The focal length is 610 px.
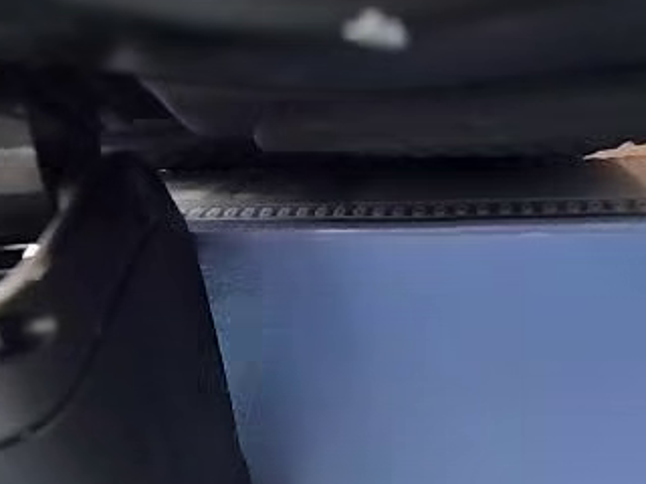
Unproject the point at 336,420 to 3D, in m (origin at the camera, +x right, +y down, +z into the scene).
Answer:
(0.002, 0.025, 0.084)

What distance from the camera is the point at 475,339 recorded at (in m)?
0.076

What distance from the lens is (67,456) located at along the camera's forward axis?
0.045 meters

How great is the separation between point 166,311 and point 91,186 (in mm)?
14

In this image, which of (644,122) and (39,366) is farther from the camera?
(644,122)

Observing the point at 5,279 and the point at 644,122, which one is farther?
the point at 644,122

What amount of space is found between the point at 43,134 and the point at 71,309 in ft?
0.049

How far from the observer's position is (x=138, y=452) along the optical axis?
51 millimetres

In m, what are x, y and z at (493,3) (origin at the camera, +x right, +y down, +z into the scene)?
(0.012, -0.017, 0.048)

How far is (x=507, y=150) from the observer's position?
0.074 meters

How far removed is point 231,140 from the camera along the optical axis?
3.11 inches

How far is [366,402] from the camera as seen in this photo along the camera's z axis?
8.2 cm

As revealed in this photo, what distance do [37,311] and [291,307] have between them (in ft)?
0.123

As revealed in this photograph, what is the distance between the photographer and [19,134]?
0.048 meters

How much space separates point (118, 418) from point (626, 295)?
5.6 cm

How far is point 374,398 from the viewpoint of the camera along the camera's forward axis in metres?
0.081

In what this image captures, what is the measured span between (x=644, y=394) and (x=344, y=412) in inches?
1.47

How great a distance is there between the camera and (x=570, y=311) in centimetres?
7.3

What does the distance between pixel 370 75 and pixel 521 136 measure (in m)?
0.022

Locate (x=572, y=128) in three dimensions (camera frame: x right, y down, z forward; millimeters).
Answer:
(24, -11, 65)
